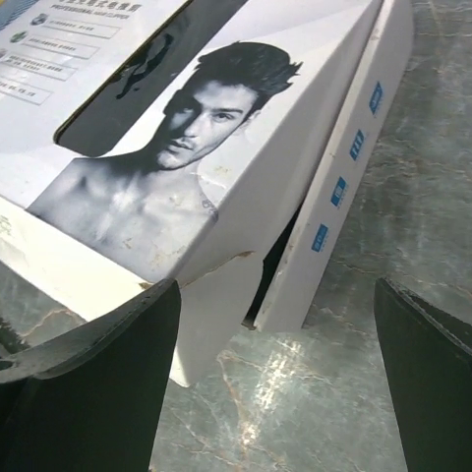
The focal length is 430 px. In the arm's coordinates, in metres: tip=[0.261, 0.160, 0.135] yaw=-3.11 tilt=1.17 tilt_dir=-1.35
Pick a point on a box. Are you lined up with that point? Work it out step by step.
Box: pixel (112, 145)
Spot straight below the gripper: (362, 310)
Error right in the image ≈ -0.089 m
Error up in the image ≈ 0.073 m
Image right, in the arm's axes = (cos(yaw), sin(yaw)) = (cos(-3.11), sin(-3.11)) = (-1.000, -0.032)
Image up, in the arm's axes = (-sin(yaw), cos(yaw)) = (0.032, -1.000)
Move = error right · image right + error up · image up = -0.089 · (-1.000, -0.032) + 0.073 · (0.032, -1.000) = (0.091, -0.070) m
Goal = tip + move = (0.261, 0.160) + (0.091, -0.070) = (0.352, 0.090) m
Length of the move = √(0.091² + (-0.070)²) = 0.115 m
Lined up (within 0.02 m)? 0.115 ≥ 0.02, so no
